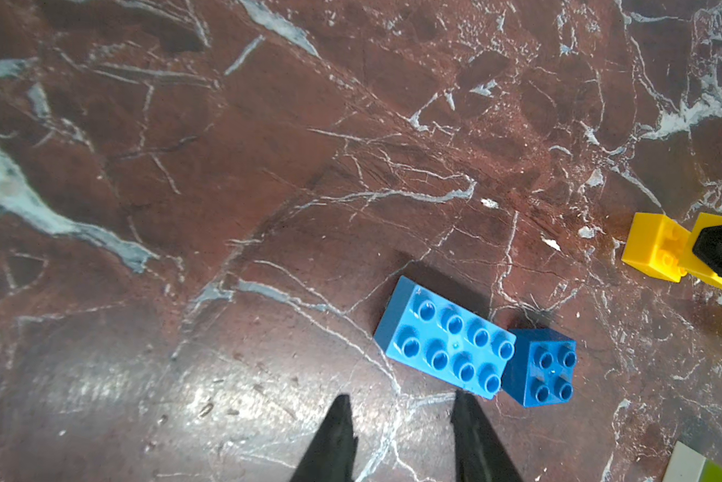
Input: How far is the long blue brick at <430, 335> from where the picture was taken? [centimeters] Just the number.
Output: 16.6
